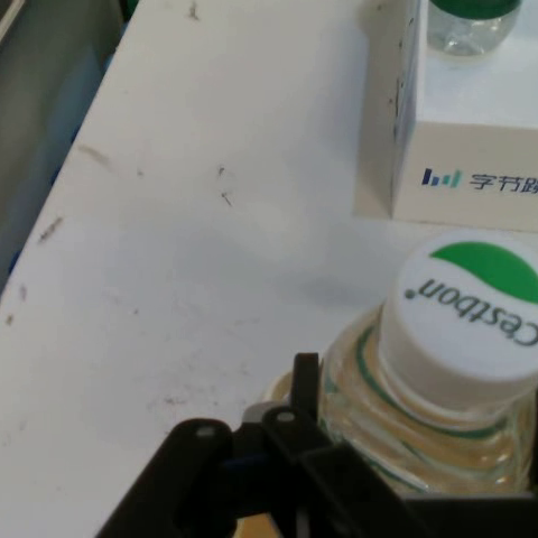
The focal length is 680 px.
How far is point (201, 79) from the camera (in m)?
0.430
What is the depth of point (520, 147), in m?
0.309
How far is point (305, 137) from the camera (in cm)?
40.4
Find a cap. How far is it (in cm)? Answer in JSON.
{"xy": [475, 322], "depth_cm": 13.2}
